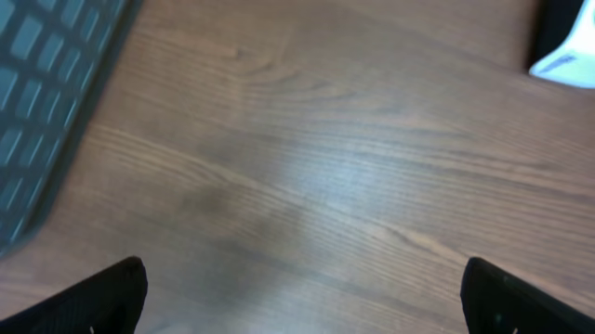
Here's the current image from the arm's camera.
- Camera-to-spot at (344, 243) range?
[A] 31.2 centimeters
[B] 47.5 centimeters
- A
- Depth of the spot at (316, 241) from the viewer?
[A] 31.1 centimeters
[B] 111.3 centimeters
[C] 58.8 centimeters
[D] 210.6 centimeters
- A
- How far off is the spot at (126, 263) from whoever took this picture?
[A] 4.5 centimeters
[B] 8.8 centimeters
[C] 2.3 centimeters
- B
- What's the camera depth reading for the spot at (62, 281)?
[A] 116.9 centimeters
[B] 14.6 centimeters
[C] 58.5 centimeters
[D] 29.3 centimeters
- D
